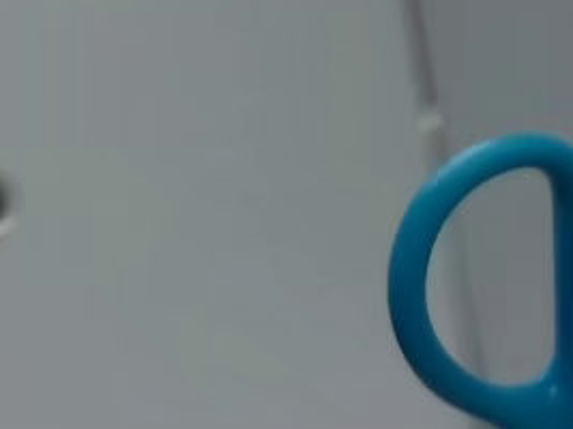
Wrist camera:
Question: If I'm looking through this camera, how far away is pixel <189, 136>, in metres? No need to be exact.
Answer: Estimated at 0.89 metres.

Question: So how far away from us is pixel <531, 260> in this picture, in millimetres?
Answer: 809 millimetres, roughly.

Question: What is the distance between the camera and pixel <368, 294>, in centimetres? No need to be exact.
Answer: Pixel <368, 294> sits about 95 centimetres away.

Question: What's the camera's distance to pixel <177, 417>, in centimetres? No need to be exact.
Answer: Roughly 90 centimetres.

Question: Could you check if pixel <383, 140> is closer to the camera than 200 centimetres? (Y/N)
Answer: Y

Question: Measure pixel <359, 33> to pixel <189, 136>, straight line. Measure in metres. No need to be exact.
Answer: 0.15 metres or so.

